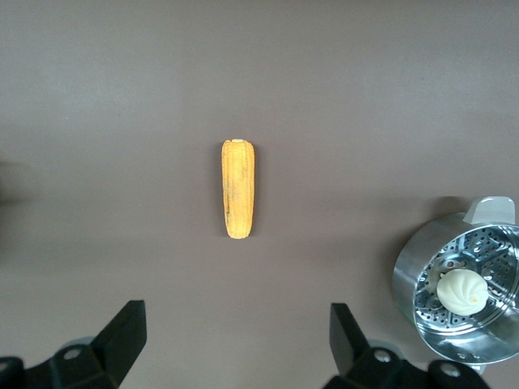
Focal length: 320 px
the corn end-to-end length: 154 mm
closer: the steel perforated steamer bowl or the corn: the corn
the corn_width: 47 mm
